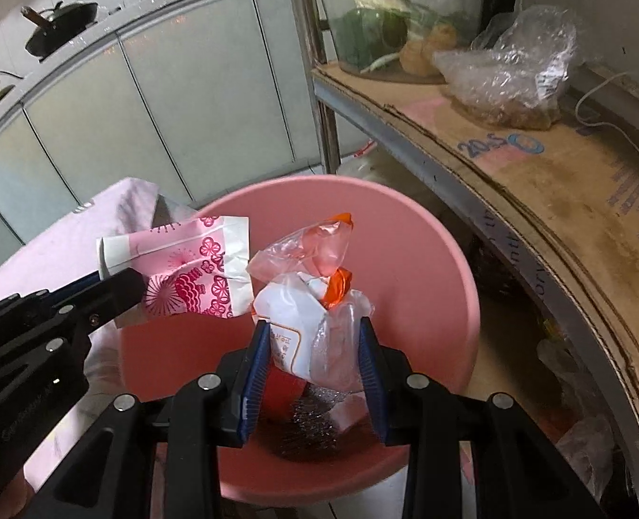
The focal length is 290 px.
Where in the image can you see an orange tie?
(339, 287)

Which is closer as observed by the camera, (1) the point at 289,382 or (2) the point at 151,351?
(2) the point at 151,351

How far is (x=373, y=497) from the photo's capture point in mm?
399

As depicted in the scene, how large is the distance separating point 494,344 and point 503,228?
38.6 cm

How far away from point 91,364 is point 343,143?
1035mm

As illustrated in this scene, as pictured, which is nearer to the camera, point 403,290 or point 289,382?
point 403,290

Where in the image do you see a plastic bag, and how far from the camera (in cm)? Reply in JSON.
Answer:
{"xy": [510, 67], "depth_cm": 14.6}

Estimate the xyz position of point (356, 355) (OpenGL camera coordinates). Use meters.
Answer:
(0.014, -0.036, -0.106)

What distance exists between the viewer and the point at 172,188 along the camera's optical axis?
0.893 metres

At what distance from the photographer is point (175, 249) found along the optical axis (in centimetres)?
13.5

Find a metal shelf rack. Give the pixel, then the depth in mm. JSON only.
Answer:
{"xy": [438, 166], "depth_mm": 194}

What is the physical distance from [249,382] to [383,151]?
1.331 ft

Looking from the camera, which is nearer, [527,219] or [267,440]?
[527,219]

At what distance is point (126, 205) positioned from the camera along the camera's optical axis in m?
0.260

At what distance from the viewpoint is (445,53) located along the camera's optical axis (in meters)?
0.196

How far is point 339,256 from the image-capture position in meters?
0.131

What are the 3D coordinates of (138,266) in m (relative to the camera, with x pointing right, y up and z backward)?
(-0.089, -0.004, -0.125)

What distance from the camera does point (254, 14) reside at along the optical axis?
23.05 inches

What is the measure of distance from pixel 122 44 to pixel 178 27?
0.555 feet

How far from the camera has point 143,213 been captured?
0.892 ft
